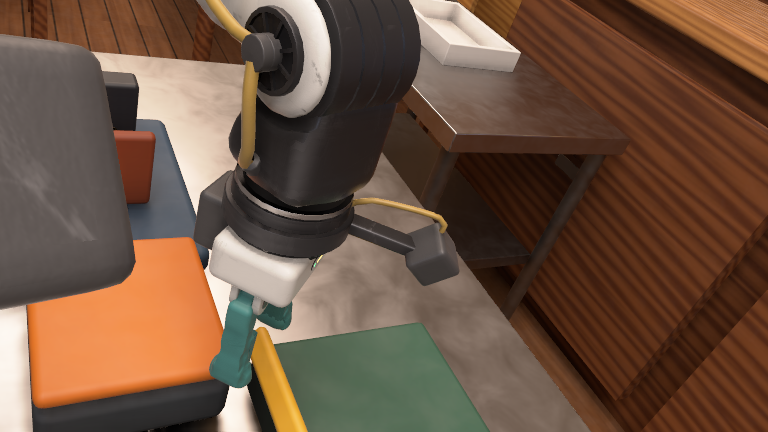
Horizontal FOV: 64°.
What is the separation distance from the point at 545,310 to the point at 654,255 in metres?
0.435

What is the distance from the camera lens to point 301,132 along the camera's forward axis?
267 millimetres

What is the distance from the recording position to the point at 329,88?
0.829ft

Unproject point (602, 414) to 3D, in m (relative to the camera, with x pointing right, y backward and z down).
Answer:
(0.647, -1.832, 0.588)

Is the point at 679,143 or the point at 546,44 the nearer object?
the point at 679,143

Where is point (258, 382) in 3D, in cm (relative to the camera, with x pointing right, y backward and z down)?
(-9.8, -48.6, 13.1)

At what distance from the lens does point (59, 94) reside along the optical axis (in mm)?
56

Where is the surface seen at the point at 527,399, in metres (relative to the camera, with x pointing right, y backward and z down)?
(0.140, -0.603, 0.179)

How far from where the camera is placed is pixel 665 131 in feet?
5.102

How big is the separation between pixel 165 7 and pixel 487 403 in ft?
10.511

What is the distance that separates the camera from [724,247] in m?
1.437

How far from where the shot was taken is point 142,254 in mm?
514

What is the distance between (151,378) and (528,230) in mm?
1681

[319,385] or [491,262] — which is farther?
[491,262]

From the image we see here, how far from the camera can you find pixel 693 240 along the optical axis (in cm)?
150.2

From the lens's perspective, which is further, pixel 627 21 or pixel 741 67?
pixel 627 21

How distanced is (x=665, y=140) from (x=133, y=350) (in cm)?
145.5

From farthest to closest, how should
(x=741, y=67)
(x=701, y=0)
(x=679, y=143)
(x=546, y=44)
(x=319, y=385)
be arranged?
(x=546, y=44)
(x=701, y=0)
(x=679, y=143)
(x=741, y=67)
(x=319, y=385)

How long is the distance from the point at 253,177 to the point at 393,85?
80mm

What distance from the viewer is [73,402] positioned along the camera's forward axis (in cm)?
40.3

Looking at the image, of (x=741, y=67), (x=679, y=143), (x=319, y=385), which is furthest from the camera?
(x=679, y=143)

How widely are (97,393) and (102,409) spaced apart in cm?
2.0

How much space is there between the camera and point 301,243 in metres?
0.305
